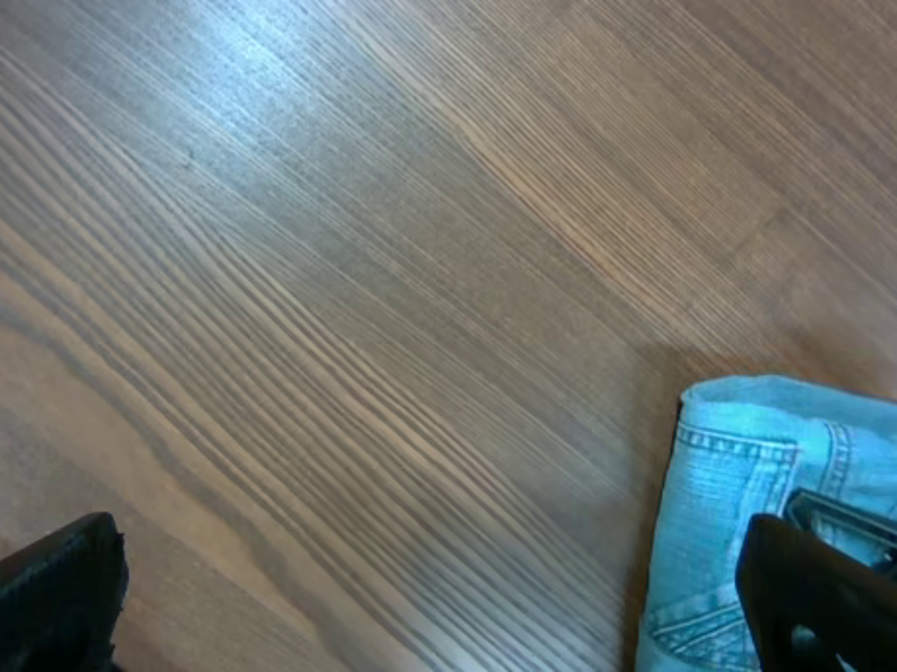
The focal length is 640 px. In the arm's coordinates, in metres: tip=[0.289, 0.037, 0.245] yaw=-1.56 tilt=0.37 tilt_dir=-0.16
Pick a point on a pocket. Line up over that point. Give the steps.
Pocket: pixel (729, 475)
Spot straight below the gripper: (403, 338)
Offset right in the image ≈ 0.171 m
Offset up in the image ≈ -0.067 m
Image right, in the arm's axes = (cos(yaw), sin(yaw)) = (cos(-1.56), sin(-1.56)) = (0.011, -1.000)
Image up, in the arm's axes = (-sin(yaw), cos(yaw)) = (1.000, 0.011)
Move = offset right × image right + offset up × image up = 0.171 × (0.011, -1.000) + (-0.067) × (1.000, 0.011) = (-0.065, -0.172) m
New position = tip + move = (0.289, 0.037) + (-0.065, -0.172) = (0.224, -0.135) m
Distance to move = √((-0.065)² + (-0.172)²) = 0.184 m
Lined up to begin with (within 0.02 m)? 0.184 ≥ 0.02, so no
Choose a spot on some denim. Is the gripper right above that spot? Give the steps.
Denim: pixel (776, 434)
Spot straight below the gripper: (403, 338)
Offset right in the image ≈ 0.193 m
Offset up in the image ≈ -0.044 m
Image right, in the arm's axes = (cos(yaw), sin(yaw)) = (cos(-1.56), sin(-1.56)) = (0.011, -1.000)
Image up, in the arm's axes = (-sin(yaw), cos(yaw)) = (1.000, 0.011)
Move = offset right × image right + offset up × image up = 0.193 × (0.011, -1.000) + (-0.044) × (1.000, 0.011) = (-0.042, -0.193) m
New position = tip + move = (0.289, 0.037) + (-0.042, -0.193) = (0.247, -0.156) m
Distance to move = √((-0.042)² + (-0.193)²) = 0.198 m
Lined up (within 0.02 m)? 0.198 ≥ 0.02, so no
